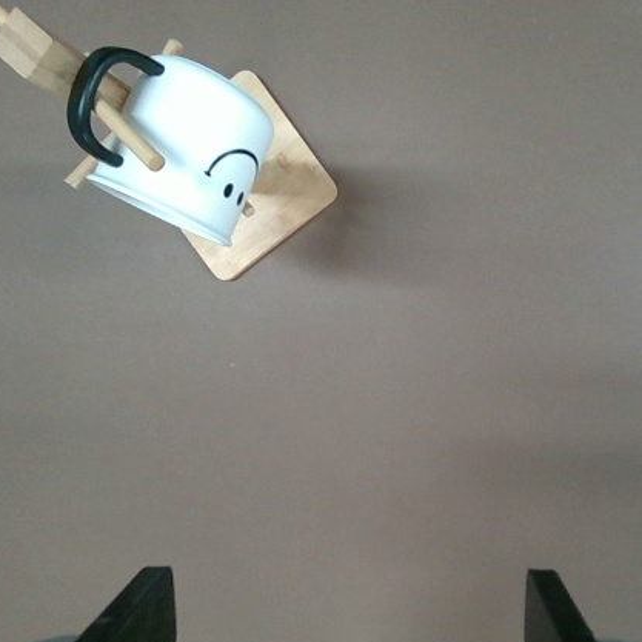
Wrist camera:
Horizontal and vertical move so the jaws point at the white mug (cm)? -> 9.5 centimeters to the left / 18.9 centimeters up.
Would the gripper still be short of the white mug after advancing 10 centimeters in the direction it points? (Y/N) -> Y.
In image terms, is the black handle left of the end effector? (Y/N) -> Y.
